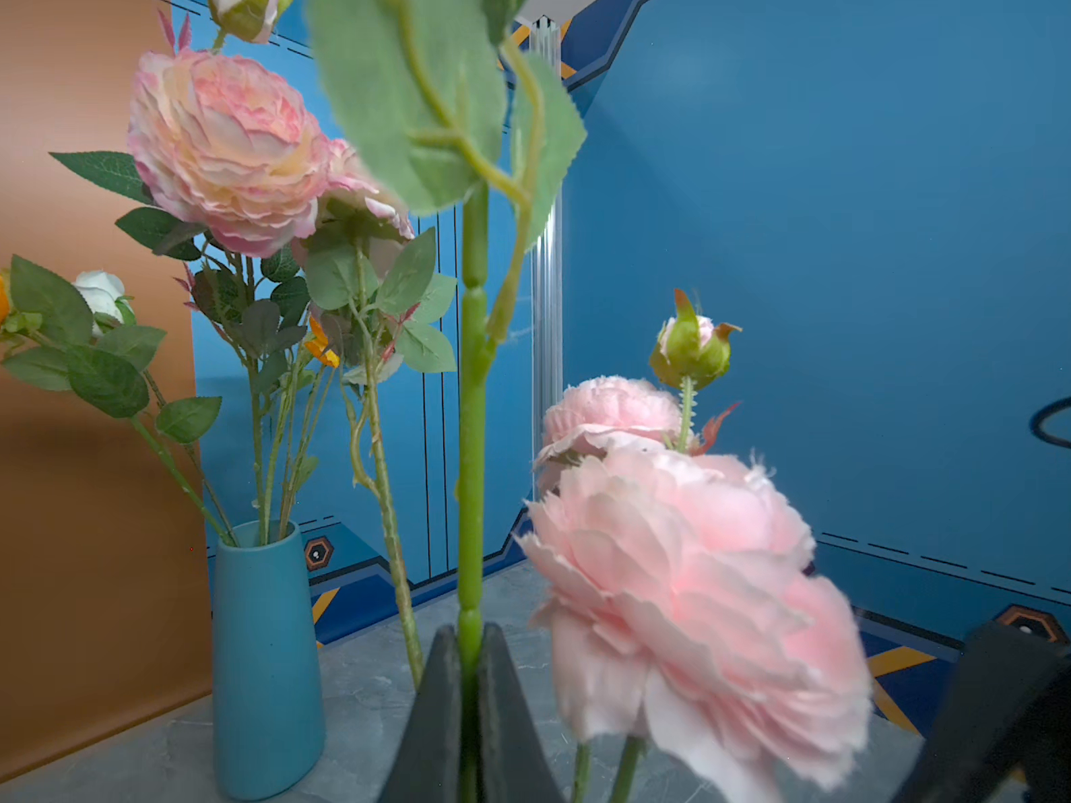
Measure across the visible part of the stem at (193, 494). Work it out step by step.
Actual size ≈ 13.4 cm
Edge pixels: (133, 416), (233, 546)
Size in pixels = √((233 - 133)² + (546 - 416)²) = 164 px
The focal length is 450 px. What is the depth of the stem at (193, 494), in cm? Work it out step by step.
Depth = focal length × actual size / size in pixels = 450 × 13.4 / 164 = 36.8 cm
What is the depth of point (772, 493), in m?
0.10
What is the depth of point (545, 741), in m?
0.46
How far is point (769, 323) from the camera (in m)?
0.60
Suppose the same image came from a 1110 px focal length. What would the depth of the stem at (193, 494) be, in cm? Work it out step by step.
Depth = focal length × actual size / size in pixels = 1110 × 13.4 / 164 = 90.7 cm
